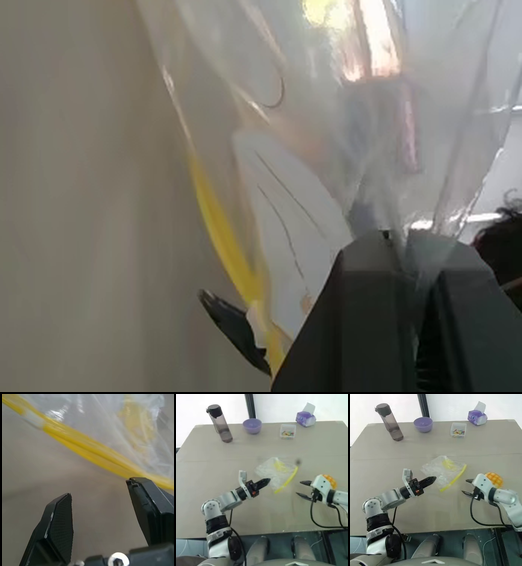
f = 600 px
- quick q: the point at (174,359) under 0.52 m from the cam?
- yes
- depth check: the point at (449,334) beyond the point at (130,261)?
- no
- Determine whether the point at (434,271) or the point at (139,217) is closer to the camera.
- the point at (434,271)
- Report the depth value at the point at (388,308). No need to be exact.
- 0.07 m
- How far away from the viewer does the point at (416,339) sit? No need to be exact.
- 0.08 m
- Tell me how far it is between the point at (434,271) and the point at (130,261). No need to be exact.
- 0.13 m
